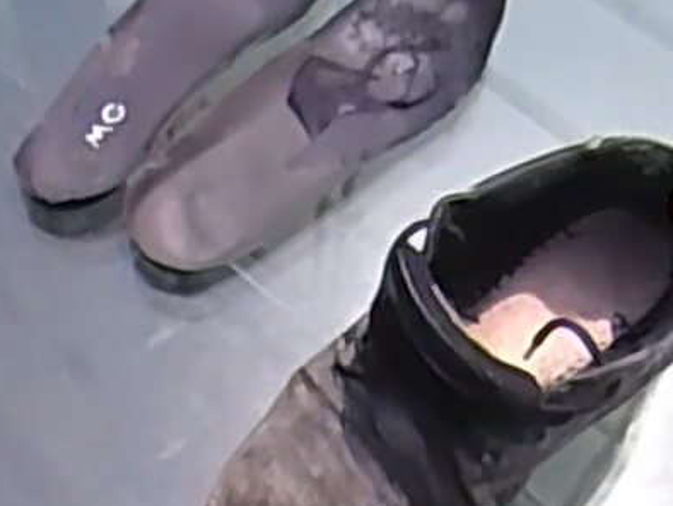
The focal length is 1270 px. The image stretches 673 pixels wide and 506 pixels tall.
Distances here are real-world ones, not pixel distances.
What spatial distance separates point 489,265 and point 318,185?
0.102m

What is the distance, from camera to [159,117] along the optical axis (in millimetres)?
676

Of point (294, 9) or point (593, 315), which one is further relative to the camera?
point (294, 9)

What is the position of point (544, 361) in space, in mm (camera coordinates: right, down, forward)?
(87, 46, 542)

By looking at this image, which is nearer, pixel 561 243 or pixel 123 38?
pixel 561 243

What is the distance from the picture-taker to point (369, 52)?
2.332 feet

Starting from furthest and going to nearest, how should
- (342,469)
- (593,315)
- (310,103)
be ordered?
1. (310,103)
2. (593,315)
3. (342,469)

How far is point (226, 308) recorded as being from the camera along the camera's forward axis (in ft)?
2.134

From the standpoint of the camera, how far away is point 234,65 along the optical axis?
2.259 feet

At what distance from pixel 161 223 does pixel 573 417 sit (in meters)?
0.242

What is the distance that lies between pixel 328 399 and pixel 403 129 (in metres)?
0.197

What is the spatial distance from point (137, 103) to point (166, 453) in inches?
8.41

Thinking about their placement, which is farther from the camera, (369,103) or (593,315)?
(369,103)

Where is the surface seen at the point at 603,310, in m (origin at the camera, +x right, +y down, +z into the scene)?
(0.128, 0.027, 0.619)

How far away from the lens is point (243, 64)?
693 millimetres

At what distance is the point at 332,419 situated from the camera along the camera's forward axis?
52.8cm

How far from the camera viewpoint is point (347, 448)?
521 mm

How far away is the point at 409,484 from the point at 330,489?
0.032 m

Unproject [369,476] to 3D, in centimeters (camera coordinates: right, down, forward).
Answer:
(1.3, 9.0, 51.5)

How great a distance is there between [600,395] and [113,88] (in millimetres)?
321

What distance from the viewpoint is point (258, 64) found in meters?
0.697

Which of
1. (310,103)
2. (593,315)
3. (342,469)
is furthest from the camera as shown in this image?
(310,103)

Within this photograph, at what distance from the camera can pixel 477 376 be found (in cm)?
48.2
